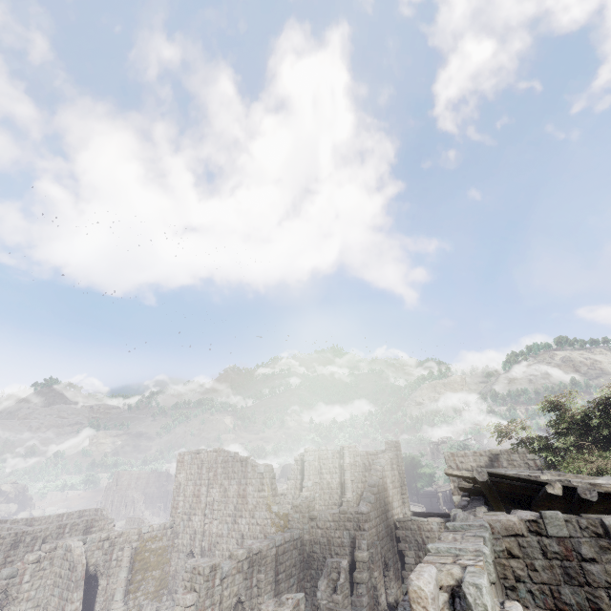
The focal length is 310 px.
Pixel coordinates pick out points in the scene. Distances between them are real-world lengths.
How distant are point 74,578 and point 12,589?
11.4 ft

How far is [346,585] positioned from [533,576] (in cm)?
1330

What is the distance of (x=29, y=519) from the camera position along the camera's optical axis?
30.4m

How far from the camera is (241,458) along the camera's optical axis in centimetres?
2823

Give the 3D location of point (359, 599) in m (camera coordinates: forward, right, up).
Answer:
(17.98, 3.18, -17.28)

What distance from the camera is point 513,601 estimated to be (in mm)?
3486

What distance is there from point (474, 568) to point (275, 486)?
28.1 m

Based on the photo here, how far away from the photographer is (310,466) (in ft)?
109

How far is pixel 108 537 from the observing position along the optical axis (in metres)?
24.0

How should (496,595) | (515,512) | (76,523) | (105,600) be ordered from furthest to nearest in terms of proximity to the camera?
(76,523), (105,600), (515,512), (496,595)

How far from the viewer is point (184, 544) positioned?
28.0 m

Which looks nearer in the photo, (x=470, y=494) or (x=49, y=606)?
(x=470, y=494)

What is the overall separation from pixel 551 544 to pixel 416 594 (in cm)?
601

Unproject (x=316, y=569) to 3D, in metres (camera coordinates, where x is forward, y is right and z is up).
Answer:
(21.55, 0.77, -18.62)

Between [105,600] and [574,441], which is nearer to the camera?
[574,441]

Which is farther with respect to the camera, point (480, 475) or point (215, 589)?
point (215, 589)

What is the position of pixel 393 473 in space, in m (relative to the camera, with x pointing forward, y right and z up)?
(28.16, 8.14, -15.44)

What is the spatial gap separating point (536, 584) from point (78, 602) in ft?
86.6

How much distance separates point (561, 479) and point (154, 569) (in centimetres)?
3147

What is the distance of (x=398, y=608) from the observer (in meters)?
3.43

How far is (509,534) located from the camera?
7.07 m

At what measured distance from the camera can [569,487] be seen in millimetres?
7617

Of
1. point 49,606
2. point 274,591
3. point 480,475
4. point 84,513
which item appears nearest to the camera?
point 480,475
